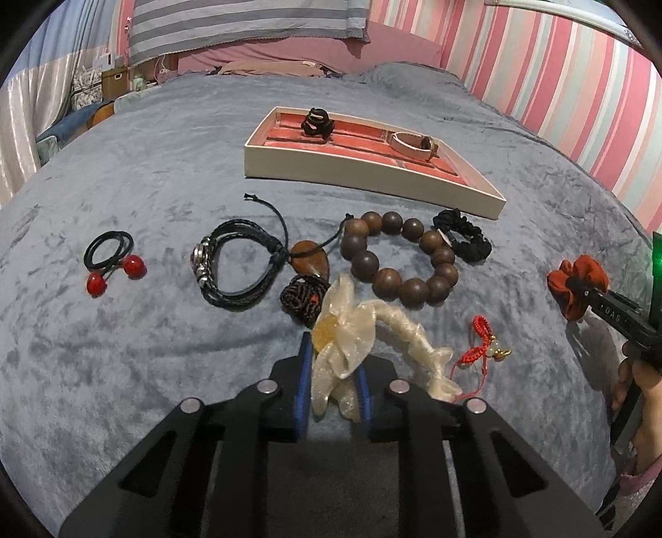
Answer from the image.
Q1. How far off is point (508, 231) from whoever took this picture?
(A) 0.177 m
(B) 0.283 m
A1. (B) 0.283 m

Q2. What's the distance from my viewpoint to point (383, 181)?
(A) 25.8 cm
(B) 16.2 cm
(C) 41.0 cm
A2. (A) 25.8 cm

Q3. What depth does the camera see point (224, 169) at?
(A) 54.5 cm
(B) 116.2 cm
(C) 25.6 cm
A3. (C) 25.6 cm

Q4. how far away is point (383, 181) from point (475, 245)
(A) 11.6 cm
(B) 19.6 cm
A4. (A) 11.6 cm

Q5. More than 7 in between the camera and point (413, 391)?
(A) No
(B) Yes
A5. (A) No

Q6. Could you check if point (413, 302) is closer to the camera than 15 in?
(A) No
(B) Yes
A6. (B) Yes

